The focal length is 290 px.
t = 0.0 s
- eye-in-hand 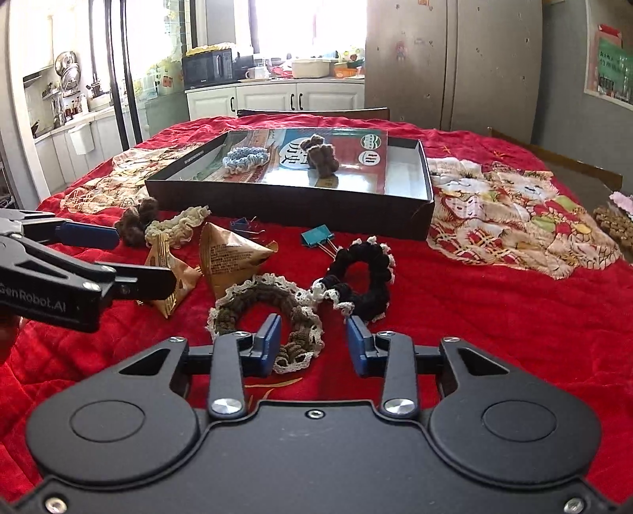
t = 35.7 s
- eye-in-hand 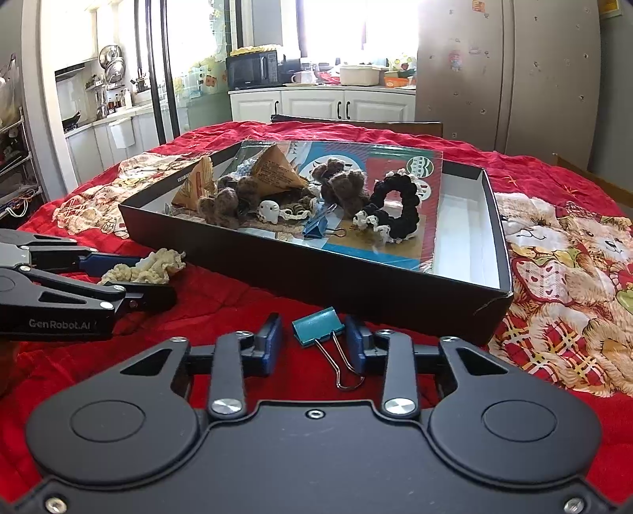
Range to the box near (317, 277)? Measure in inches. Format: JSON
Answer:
{"result_in": 6.6}
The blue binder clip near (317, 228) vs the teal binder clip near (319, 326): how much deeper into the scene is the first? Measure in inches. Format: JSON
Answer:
{"result_in": 2.9}
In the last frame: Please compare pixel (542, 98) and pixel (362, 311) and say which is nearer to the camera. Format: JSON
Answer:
{"result": "pixel (362, 311)"}
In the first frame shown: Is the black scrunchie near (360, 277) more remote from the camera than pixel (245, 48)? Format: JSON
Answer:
{"result": false}
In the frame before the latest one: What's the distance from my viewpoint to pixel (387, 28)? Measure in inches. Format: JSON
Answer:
{"result_in": 41.6}
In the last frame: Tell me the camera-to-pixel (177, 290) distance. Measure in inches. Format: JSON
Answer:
{"result_in": 7.6}
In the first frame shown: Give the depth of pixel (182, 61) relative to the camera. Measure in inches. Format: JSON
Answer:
{"result_in": 67.9}
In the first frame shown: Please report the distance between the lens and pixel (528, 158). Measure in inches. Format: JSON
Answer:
{"result_in": 17.9}
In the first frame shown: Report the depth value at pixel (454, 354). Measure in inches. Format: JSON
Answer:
{"result_in": 3.0}
